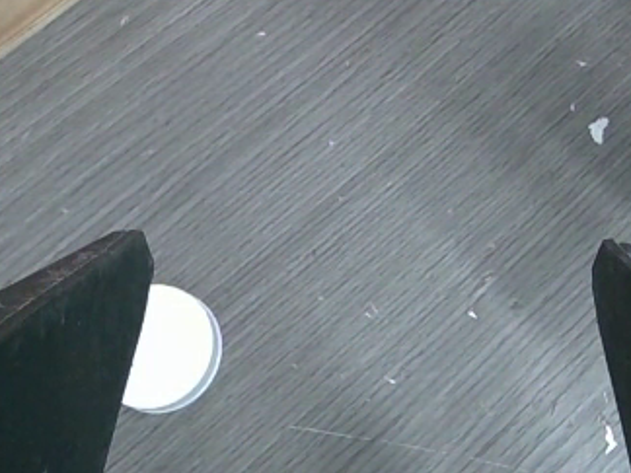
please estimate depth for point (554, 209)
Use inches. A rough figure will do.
10 in

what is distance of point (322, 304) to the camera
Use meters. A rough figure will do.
0.26 m

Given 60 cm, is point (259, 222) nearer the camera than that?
yep

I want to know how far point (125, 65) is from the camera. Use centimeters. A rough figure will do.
29 cm

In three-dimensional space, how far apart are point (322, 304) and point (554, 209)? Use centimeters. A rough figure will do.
9 cm

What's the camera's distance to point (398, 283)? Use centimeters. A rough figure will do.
26 cm

